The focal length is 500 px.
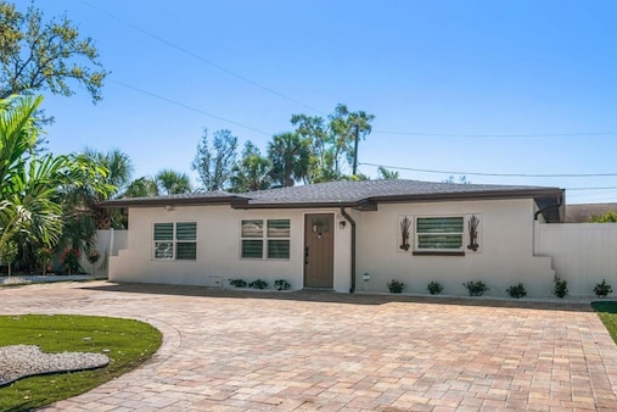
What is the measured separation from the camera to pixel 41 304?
455 inches

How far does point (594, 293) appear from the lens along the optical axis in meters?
12.4

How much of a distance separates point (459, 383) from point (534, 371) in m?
1.07

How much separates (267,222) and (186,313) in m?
5.86

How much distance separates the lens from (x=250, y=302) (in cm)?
1164

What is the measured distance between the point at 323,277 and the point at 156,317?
6031 millimetres

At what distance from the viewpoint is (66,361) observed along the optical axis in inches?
225

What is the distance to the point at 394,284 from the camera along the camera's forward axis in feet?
45.1

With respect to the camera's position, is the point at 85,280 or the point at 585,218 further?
the point at 585,218

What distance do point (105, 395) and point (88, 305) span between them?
7475mm

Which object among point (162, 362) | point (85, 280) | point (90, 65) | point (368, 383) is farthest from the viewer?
point (90, 65)

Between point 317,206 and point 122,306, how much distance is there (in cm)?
566

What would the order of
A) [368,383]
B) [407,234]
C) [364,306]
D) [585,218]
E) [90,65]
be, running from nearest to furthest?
[368,383] → [364,306] → [407,234] → [90,65] → [585,218]

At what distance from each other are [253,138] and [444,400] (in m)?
34.2

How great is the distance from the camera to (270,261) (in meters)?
15.2

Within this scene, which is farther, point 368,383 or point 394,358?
point 394,358

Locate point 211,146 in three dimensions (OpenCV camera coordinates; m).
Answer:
(-7.38, -4.48, 39.08)

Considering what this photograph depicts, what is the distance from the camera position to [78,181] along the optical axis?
18.3 feet

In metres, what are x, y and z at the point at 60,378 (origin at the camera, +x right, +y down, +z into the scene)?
(-2.46, 1.71, 5.12)

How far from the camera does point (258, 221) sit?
15555mm

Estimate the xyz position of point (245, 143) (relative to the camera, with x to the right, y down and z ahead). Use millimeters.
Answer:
(-4781, -4759, 38895)

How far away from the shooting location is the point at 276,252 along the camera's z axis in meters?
15.2

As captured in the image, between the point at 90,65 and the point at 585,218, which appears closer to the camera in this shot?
the point at 90,65
